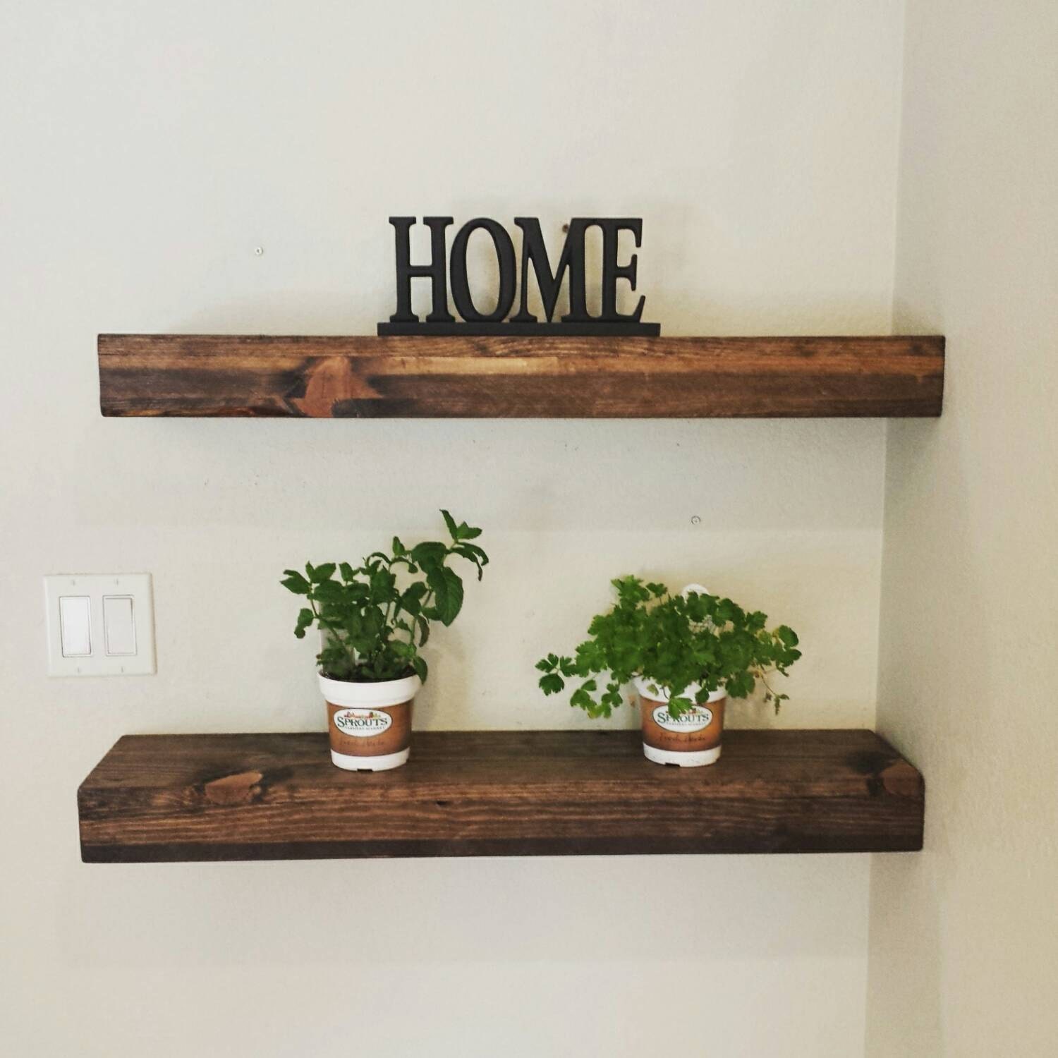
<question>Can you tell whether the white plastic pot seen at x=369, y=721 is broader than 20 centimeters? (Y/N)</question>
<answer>N</answer>
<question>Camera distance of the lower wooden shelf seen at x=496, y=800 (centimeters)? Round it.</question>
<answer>150</answer>
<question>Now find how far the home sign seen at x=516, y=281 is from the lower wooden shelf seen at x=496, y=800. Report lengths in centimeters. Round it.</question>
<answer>53</answer>
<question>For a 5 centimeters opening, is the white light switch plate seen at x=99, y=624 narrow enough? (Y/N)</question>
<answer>N</answer>
